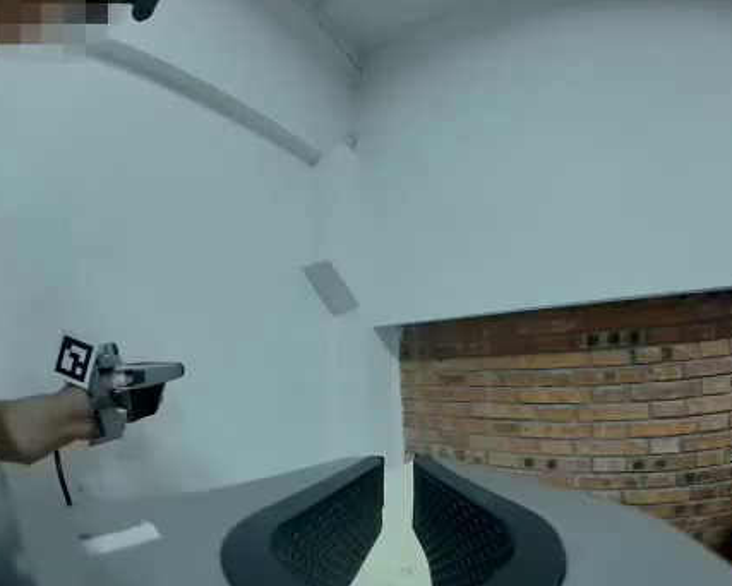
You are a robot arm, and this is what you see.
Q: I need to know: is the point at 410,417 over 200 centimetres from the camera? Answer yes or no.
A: no
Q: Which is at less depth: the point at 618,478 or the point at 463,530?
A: point at 463,530
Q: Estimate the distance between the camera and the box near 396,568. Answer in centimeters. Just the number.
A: 42.7
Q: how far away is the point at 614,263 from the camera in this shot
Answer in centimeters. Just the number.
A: 50.6
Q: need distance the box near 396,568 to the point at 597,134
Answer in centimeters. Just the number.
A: 136.5
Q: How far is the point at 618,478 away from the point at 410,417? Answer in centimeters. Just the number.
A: 79.5
